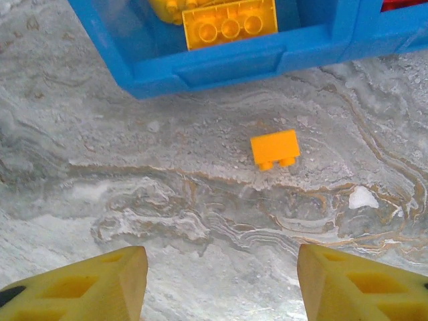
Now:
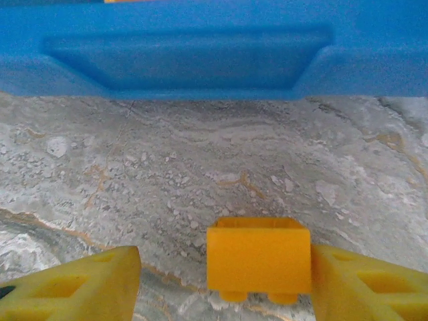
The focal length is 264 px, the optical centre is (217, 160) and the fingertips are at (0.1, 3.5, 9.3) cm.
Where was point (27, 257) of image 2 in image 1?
[149, 189]
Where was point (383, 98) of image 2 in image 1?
[322, 68]
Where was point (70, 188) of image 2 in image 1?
[166, 147]
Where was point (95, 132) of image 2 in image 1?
[174, 114]
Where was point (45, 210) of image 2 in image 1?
[154, 162]
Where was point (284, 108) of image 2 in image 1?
[273, 82]
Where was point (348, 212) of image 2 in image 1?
[315, 128]
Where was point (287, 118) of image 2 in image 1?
[276, 87]
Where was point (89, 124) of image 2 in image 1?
[169, 111]
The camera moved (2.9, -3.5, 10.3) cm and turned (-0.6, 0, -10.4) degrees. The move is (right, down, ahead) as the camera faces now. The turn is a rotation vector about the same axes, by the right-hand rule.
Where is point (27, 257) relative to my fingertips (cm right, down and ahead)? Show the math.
In image 1: (149, 189)
Lens distortion: small
Corrected for the turn = (149, 189) rotated by (0.6, 0, 10.4) degrees = (145, 173)
Disparity in x = 145 - 27 = 118 px
Pixels from centre = 145 - 217 = -72 px
Depth = (focal length * move right - pixels from centre * move ahead) / disparity = (264 * 2.9 - (-72) * 10.3) / 118 = (765.6 - (-741.6)) / 118 = 1507.2 / 118 = 12.8 cm
Right of the camera: about -9.4 cm
Down from the camera: about 4.8 cm
Offset = (right, down, depth) - fingertips = (-9.4, 4.8, 12.8) - (0.1, 3.5, 9.3) = (-9.5, 1.3, 3.5) cm
If I closed now, would that point be between the fingertips? no
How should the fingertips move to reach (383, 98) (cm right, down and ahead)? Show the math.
In image 1: (322, 68)
Lens distortion: small
Corrected for the turn = (322, 68) rotated by (0.6, 0, 10.4) degrees = (338, 85)
Disparity in x = 338 - 383 = -45 px
Pixels from centre = 338 - 217 = 121 px
Depth = (focal length * move right - pixels from centre * move ahead) / disparity = (264 * 2.9 - 121 * 10.3) / (-45) = (765.6 - 1246.3) / (-45) = -480.7 / (-45) = 10.7 cm
Right of the camera = (x - centre x) * depth / focal length = (383 - 217) * 10.7 / 264 = 6.7 cm
Down from the camera = (y - centre y) * depth / focal length = (98 - 160) * 10.7 / 264 = -2.5 cm
Offset = (right, down, depth) - fingertips = (6.7, -2.5, 10.7) - (0.1, 3.5, 9.3) = (6.6, -6.0, 1.4) cm
If I closed now, would that point be between the fingertips? no
